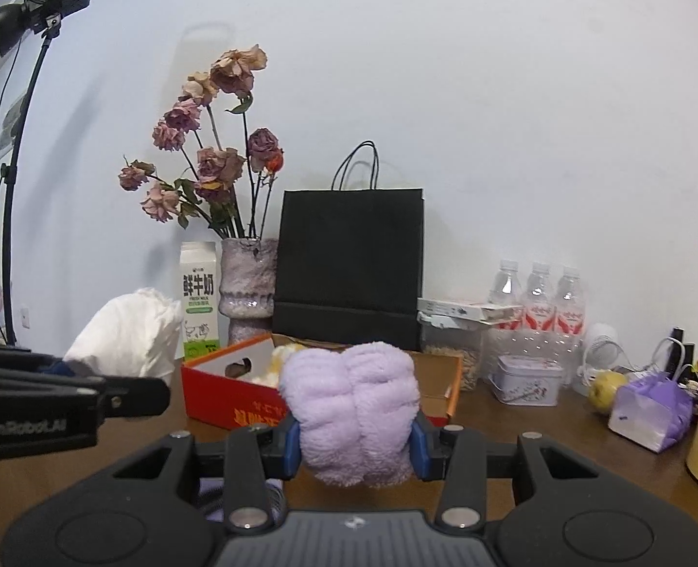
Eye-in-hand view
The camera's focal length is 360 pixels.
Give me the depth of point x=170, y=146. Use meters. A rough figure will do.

0.60

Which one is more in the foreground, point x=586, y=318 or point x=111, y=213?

point x=586, y=318

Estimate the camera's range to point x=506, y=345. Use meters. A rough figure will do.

0.58

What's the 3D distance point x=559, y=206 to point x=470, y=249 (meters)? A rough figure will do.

0.20

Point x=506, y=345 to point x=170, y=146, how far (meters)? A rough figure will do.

0.73

